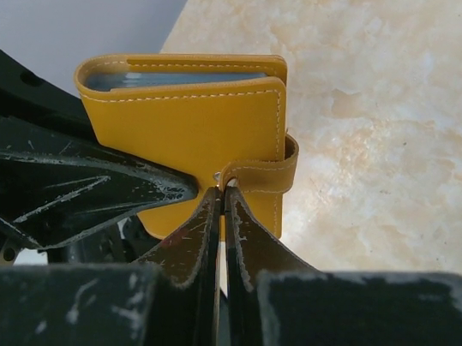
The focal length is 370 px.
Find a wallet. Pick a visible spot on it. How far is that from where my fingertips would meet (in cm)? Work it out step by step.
Where the fingertips would meet: pixel (224, 194), depth ≈ 14.9 cm
Wallet: pixel (184, 110), depth ≈ 13.0 cm
Ahead = object depth - fingertip depth = 13.0 - 14.9 = -1.9 cm
Right of the fingertips ≈ -1.3 cm
Down from the fingertips ≈ -3.2 cm
Total distance = √(ahead² + right² + down²) = √((-1.9)² + (-1.3)² + (-3.2)²) = 3.9 cm
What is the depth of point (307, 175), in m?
0.37
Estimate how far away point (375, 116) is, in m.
0.34
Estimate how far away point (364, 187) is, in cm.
33.0
